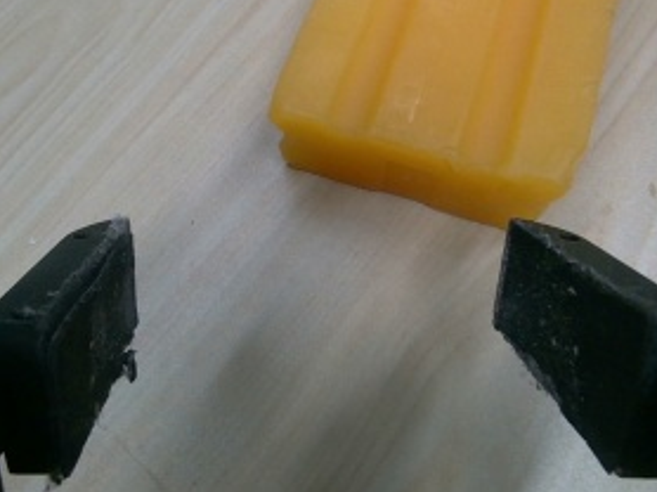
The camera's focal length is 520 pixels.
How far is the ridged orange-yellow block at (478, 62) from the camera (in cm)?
12.0
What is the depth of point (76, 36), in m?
0.18
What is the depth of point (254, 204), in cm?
15.0
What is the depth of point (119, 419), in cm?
13.4
